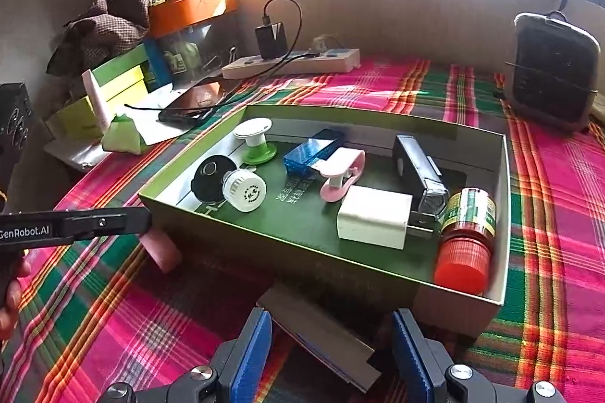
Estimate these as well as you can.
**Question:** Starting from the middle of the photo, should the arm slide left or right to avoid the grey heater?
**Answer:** Left

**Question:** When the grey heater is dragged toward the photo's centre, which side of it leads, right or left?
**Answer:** Left

